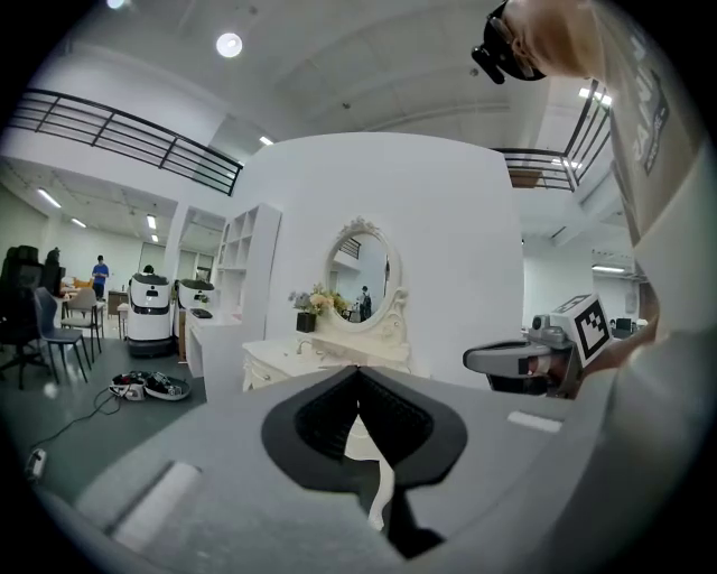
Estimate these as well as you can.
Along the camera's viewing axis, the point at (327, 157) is 142 cm out.
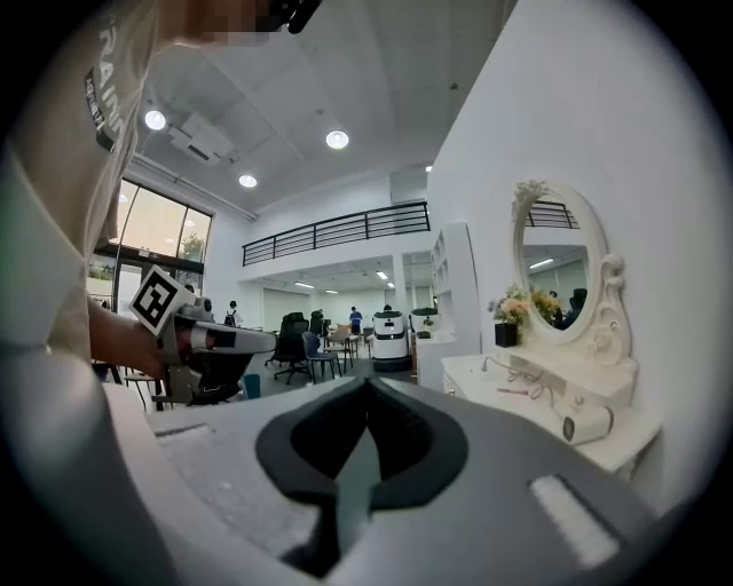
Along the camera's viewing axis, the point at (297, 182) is 456 cm out.
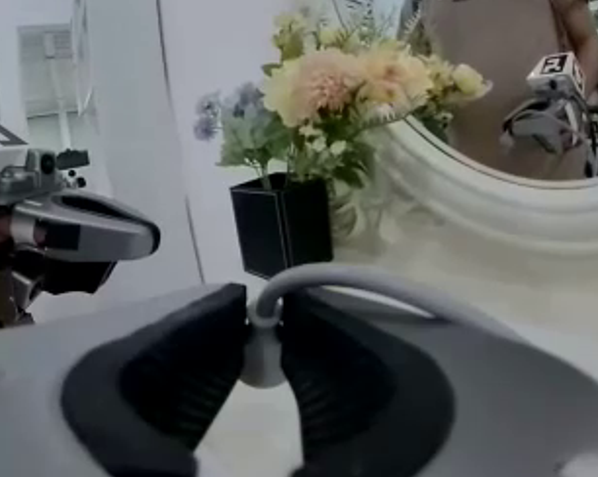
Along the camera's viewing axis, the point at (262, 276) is 39 cm out.
